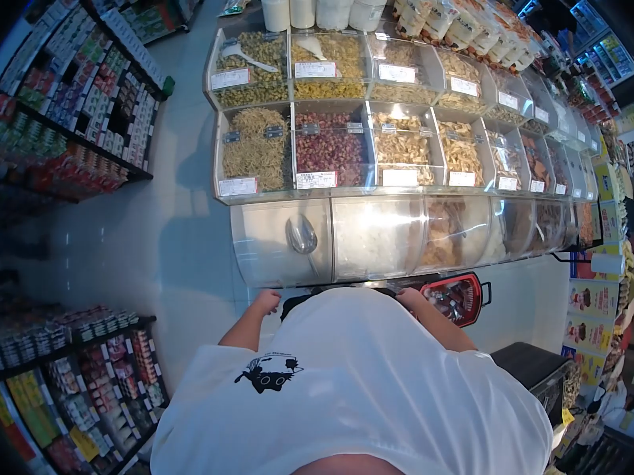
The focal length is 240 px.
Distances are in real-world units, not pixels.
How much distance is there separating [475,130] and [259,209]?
80.3cm

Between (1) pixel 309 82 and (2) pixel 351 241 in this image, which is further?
(2) pixel 351 241

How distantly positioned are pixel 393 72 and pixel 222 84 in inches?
15.86

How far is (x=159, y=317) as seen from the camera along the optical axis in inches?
56.76

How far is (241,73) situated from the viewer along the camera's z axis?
0.450m

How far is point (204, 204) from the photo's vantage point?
64.59 inches

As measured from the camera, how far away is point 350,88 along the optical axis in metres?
0.518

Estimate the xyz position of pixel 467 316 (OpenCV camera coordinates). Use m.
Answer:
(0.959, 0.499, 1.278)

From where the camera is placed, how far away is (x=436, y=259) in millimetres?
927

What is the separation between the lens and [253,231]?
0.876 meters

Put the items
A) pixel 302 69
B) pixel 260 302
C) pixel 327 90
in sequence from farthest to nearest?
pixel 260 302, pixel 327 90, pixel 302 69

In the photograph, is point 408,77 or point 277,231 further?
point 277,231

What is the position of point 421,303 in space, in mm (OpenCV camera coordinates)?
(293, 184, 624)

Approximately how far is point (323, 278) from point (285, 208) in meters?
0.289

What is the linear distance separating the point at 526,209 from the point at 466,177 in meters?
0.741

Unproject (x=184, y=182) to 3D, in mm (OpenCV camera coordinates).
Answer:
(-1011, -423, 1628)

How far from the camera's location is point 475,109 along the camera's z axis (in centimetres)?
55.3

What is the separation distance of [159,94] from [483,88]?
2.284 m

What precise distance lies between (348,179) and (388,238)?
342mm

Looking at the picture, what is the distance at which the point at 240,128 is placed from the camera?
0.580 metres

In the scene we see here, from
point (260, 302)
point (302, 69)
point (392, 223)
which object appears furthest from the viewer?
point (392, 223)

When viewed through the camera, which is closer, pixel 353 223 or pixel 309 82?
pixel 309 82

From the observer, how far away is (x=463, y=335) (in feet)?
1.347
